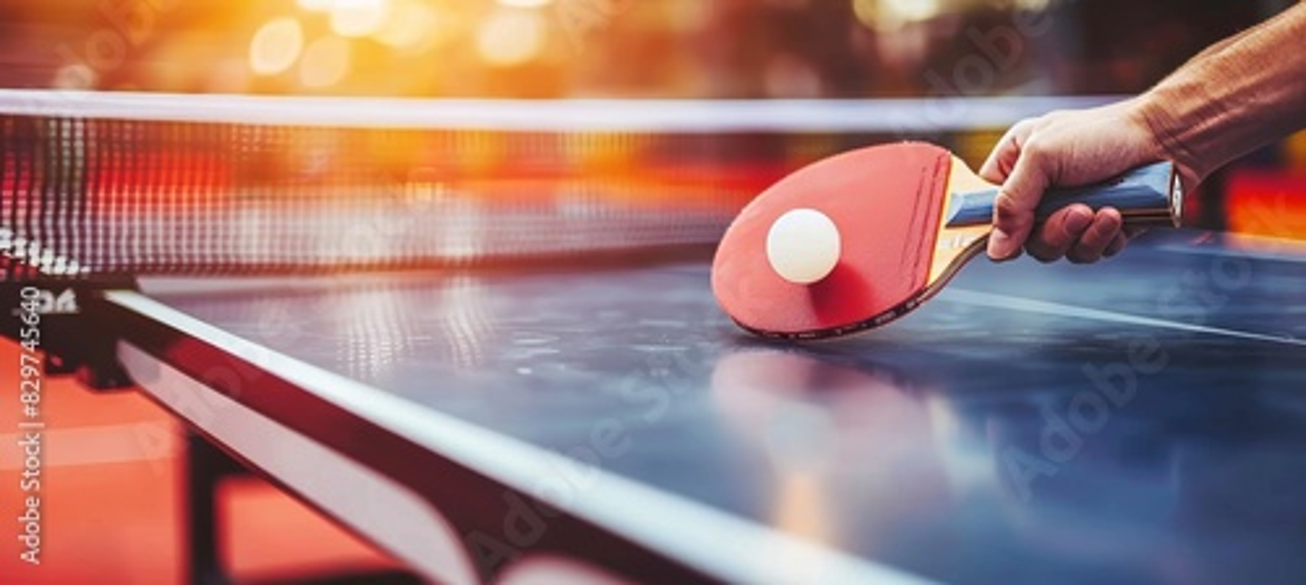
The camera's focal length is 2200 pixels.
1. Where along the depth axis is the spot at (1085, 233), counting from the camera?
It's 1.123 m away.
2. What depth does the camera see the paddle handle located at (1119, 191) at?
About 1.105 m from the camera.
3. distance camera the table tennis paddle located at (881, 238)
Estimated at 1.146 m.
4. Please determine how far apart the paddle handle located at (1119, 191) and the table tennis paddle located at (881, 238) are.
Straight line: 0.125 m.
